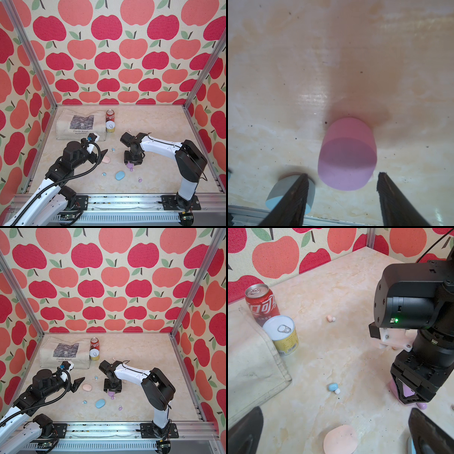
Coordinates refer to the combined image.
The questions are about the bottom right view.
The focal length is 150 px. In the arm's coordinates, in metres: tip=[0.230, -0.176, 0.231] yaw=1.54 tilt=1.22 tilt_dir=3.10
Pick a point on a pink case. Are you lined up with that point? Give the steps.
Pink case: at (339, 442)
Spot straight below the gripper: (334, 453)
Gap right in the picture ≈ 0.009 m
Gap up in the picture ≈ 0.014 m
Picture right, in the arm's axes = (cos(yaw), sin(yaw)) = (cos(1.54), sin(1.54)) = (0.031, 1.000)
Picture up, in the arm's axes = (-sin(yaw), cos(yaw)) = (-1.000, 0.031)
Move = gap right × picture right + gap up × picture up = 0.009 × (0.031, 1.000) + 0.014 × (-1.000, 0.031) = (-0.014, 0.009) m
Target = tip + move = (0.230, -0.176) + (-0.014, 0.009) = (0.216, -0.167) m
Length of the move = √((-0.014)² + 0.009²) = 0.017 m
Lined up (within 0.02 m)? 0.017 < 0.02, so yes
